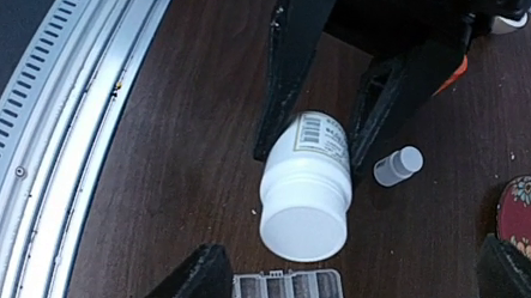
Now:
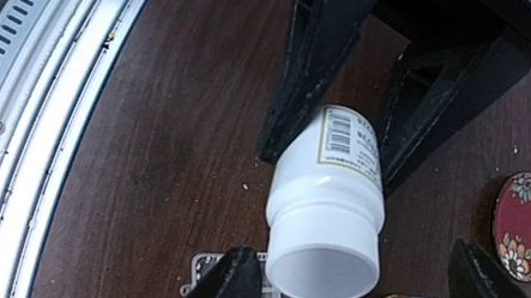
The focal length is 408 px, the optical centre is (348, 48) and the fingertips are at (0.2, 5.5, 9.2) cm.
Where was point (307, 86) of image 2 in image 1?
[281, 96]
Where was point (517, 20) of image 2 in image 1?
[441, 24]
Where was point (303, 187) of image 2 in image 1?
[283, 169]
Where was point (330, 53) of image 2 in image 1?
[295, 68]
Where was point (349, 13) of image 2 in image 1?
[305, 37]
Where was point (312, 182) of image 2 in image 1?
[289, 164]
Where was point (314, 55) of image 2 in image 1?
[283, 71]
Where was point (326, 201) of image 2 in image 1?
[299, 176]
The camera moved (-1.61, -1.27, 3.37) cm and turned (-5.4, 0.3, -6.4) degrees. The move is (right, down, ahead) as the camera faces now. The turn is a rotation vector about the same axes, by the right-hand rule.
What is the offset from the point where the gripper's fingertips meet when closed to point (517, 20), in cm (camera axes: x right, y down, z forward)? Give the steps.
In image 1: (441, 24)
Lens distortion: too large to triangulate
Depth ≈ 12.5 cm
Right of the camera ≈ 5.5 cm
Down from the camera ≈ -0.9 cm
From the fingertips = (right, down, depth) − fingertips = (5.5, -0.9, 12.5) − (0.2, 5.5, 9.2) = (5.3, -6.4, 3.3) cm
Between the fingers? no
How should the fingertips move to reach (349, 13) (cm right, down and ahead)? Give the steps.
In image 1: (305, 37)
Lens distortion: small
With the camera's turn undone = (305, 37) rotated by (5.4, -0.3, 6.4) degrees = (306, -7)
Shift in x = 306 − 349 = -43 px
Pixels from centre = 306 − 348 = -42 px
Depth = (focal length × move right − pixels from centre × move ahead) ÷ shift = (408 × (-1.61) − (-42) × 3.37) ÷ (-43) = (-656.88 − (-141.54)) ÷ (-43) = -515.34 ÷ (-43) = 12.0 cm
Right of the camera = (x − centre x) × depth ÷ focal length = (349 − 348) × 12.0 ÷ 408 = 0.0 cm
Down from the camera = (y − centre y) × depth ÷ focal length = (13 − 48) × 12.0 ÷ 408 = -1.0 cm
From the fingertips = (right, down, depth) − fingertips = (0.0, -1.0, 12.0) − (0.2, 5.5, 9.2) = (-0.2, -6.5, 2.8) cm
Between the fingers? no
